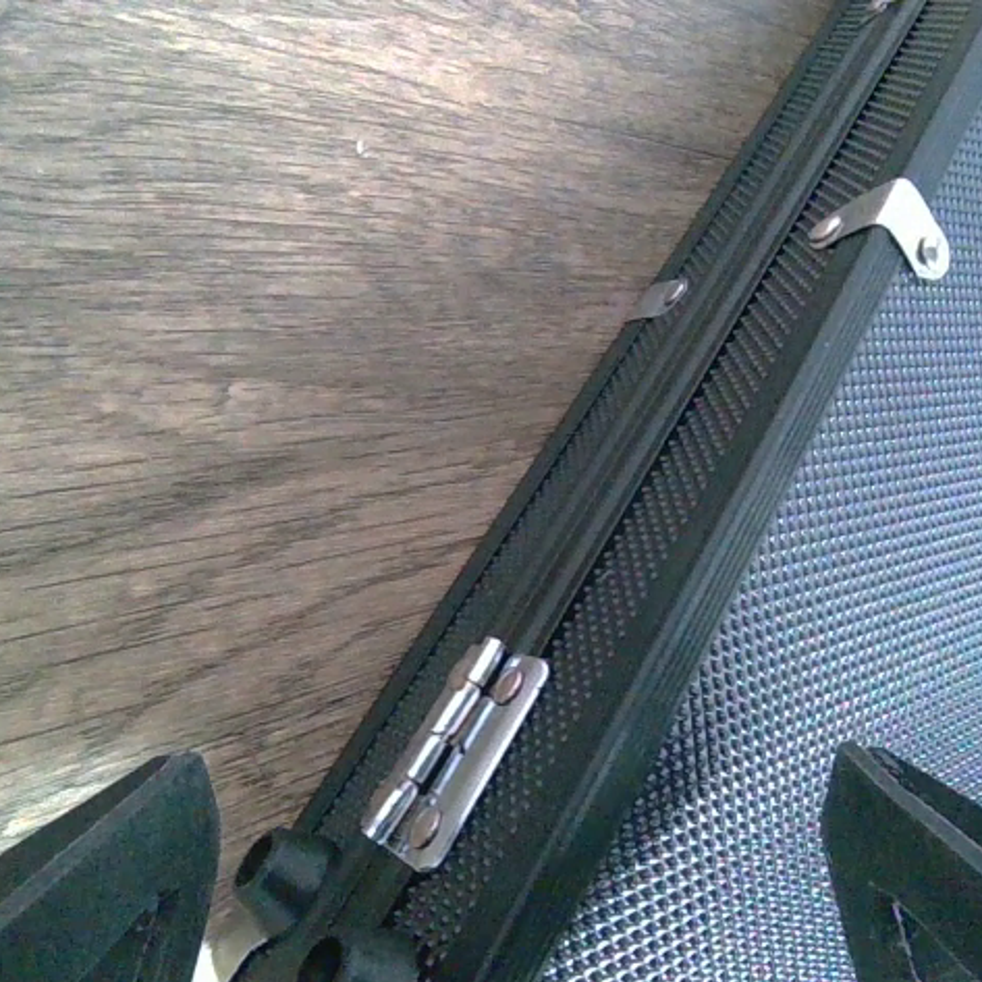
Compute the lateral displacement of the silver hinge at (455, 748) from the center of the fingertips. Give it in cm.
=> From here, 0.9 cm left.
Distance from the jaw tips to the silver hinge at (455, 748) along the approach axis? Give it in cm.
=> Approx. 1.2 cm.
